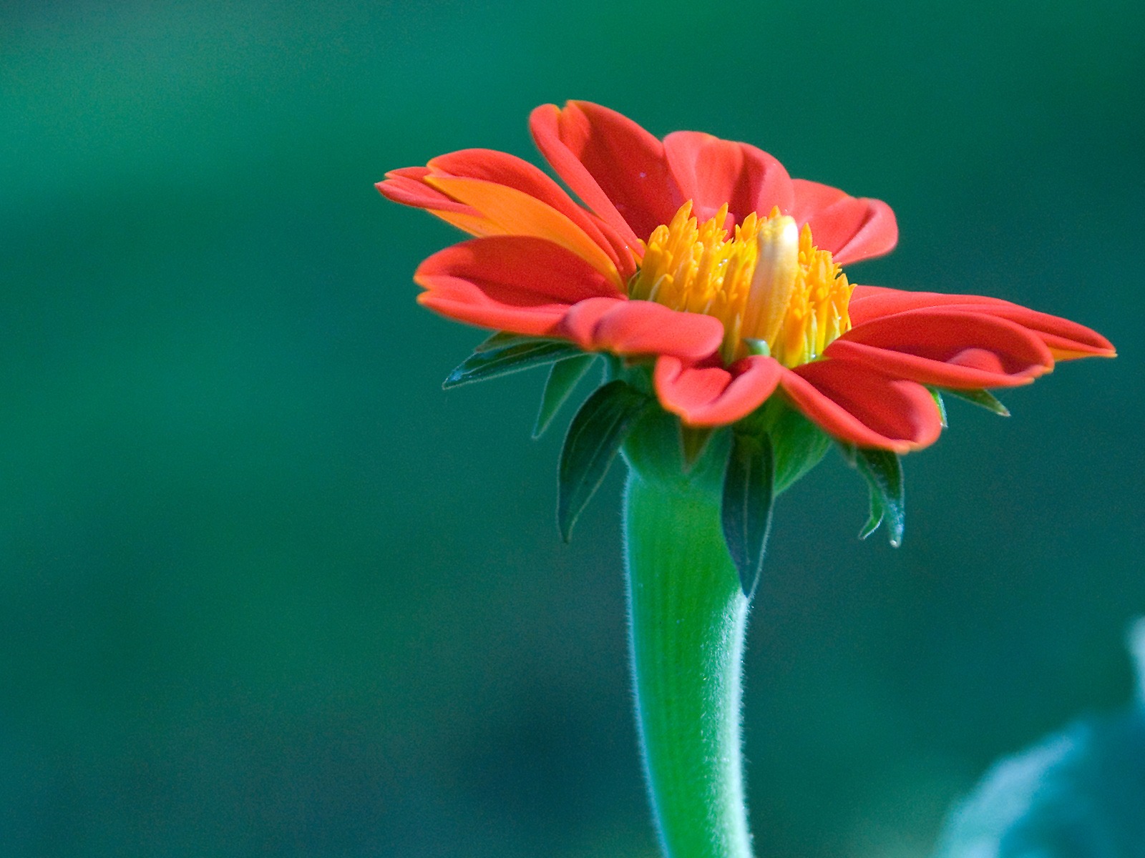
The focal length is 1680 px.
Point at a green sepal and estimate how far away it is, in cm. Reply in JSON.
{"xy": [748, 505], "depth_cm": 14.3}
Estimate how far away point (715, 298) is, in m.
0.15
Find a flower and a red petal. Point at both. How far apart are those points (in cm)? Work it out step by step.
Flower: at (715, 279), depth ≈ 15.5 cm
Red petal: at (1032, 320), depth ≈ 15.7 cm
Difference across the image ≈ 3.0 cm
Depth difference = 15.7 − 15.5 = 0.2 cm
Distance = √(difference across the image² + depth difference²) = √(3.0² + 0.2²) = 3.0 cm
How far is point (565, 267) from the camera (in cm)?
15.4
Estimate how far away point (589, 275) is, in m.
0.16
